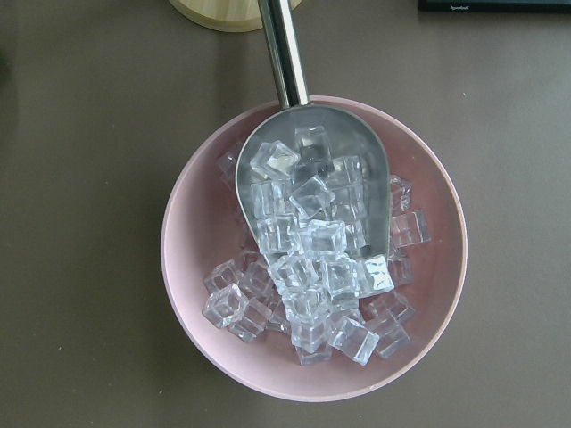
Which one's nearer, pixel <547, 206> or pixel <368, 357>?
Pixel <368, 357>
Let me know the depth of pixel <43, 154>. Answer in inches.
Roughly 14.4 inches
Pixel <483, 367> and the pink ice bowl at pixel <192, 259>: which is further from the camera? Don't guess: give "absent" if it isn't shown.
Pixel <483, 367>
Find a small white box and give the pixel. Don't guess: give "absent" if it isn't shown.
absent
